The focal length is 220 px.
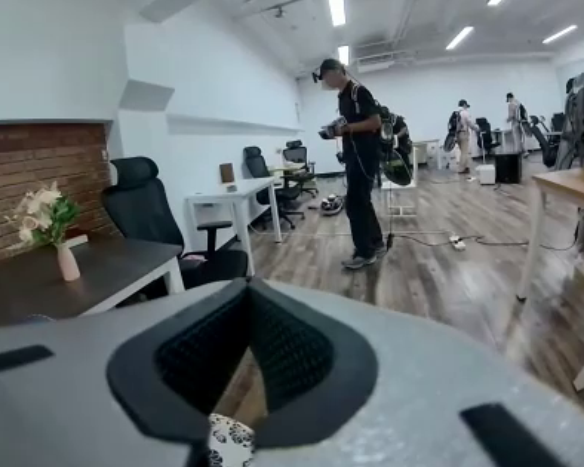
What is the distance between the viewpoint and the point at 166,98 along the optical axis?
1229 millimetres

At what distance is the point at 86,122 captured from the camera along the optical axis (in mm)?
890

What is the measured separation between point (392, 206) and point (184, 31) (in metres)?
3.373

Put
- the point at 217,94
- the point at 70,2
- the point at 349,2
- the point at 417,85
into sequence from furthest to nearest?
the point at 417,85 > the point at 349,2 > the point at 217,94 > the point at 70,2

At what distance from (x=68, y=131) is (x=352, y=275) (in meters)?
2.238

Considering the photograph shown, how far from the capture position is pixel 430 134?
189.21 inches

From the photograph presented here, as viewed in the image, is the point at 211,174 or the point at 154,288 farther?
the point at 211,174

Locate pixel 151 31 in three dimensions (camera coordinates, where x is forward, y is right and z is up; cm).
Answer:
(90.7, -91.1, 130.5)

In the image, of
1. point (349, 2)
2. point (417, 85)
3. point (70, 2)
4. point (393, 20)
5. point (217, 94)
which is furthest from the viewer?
point (417, 85)

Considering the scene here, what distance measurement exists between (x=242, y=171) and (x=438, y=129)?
488.9cm

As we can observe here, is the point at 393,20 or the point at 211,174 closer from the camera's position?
the point at 211,174

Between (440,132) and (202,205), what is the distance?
18.514 feet

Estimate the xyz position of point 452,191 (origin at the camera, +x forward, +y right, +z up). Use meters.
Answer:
(3.397, 2.674, 0.538)

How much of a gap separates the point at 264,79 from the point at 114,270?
149.01 inches

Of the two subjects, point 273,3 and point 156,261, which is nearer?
point 156,261

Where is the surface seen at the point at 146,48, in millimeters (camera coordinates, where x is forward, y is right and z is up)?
(903, -909, 1137)

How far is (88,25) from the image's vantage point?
61.7 centimetres

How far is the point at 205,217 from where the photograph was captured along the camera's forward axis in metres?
2.098

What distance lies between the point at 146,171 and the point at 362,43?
209.90 inches

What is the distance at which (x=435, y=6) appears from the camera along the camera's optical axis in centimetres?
248.7

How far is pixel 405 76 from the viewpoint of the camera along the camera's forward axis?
171.91 inches

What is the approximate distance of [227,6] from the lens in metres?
1.883

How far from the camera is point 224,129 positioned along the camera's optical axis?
2446 millimetres
